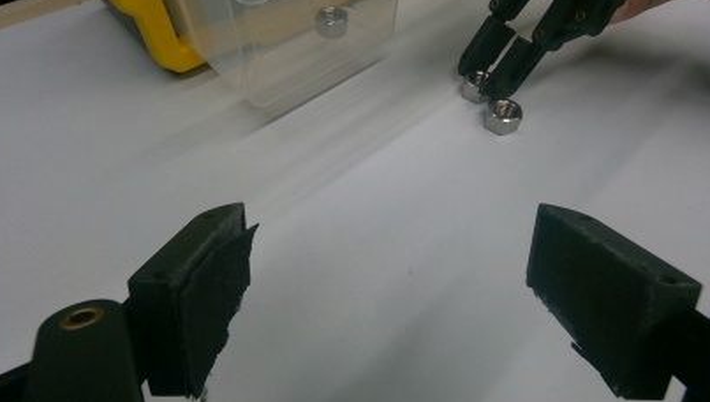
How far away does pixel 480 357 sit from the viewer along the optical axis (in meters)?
0.173

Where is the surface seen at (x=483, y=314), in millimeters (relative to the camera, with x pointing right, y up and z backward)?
(62, -55, -184)

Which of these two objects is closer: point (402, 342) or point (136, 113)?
point (402, 342)

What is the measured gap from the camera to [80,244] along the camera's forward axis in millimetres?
203

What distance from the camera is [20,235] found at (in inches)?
8.10

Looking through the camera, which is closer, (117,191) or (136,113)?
(117,191)

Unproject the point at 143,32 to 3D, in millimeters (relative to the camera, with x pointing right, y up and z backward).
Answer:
(-138, 110, -248)

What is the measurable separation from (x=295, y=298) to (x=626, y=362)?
143 mm

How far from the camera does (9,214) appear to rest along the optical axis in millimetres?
213

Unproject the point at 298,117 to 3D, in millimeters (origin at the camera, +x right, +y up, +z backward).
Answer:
(-38, 57, -259)

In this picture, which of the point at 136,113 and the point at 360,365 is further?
the point at 136,113

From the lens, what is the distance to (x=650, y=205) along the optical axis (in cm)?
22.2

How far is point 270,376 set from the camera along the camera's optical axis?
0.167 metres

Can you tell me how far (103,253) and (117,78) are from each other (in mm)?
149

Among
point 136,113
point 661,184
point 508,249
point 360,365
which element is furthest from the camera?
point 136,113

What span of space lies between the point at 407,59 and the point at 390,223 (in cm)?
15.1

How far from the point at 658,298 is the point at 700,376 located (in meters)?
0.013

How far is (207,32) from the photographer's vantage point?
219 mm

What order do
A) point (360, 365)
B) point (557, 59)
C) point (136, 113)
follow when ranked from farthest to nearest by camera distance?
point (557, 59), point (136, 113), point (360, 365)

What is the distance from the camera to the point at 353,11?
0.238 meters

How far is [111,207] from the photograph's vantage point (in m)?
0.217

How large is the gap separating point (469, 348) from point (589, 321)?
0.347ft
